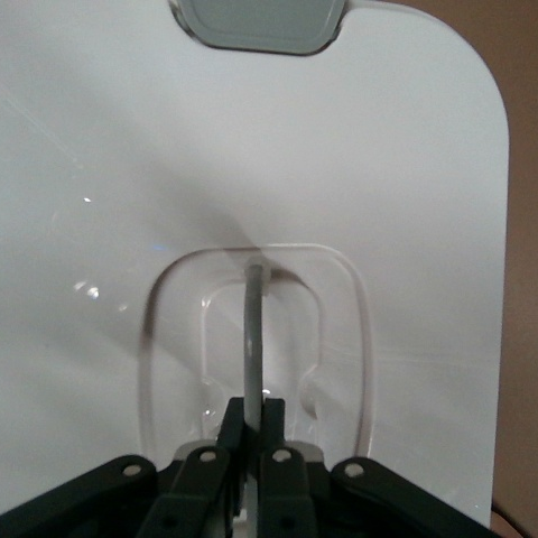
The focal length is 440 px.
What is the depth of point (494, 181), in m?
0.189
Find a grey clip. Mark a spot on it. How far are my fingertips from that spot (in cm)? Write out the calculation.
Where the fingertips would meet: pixel (255, 438), depth ≈ 16.4 cm
Grey clip: pixel (287, 27), depth ≈ 16.3 cm
Forward = object depth − fingertip depth = 16.3 − 16.4 = -0.1 cm
Right of the fingertips ≈ 1.2 cm
Down from the fingertips ≈ -15.5 cm
Straight-line distance = √(forward² + right² + down²) = √((-0.1)² + 1.2² + (-15.5)²) = 15.5 cm
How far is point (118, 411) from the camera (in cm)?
17.2
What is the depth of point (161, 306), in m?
0.173
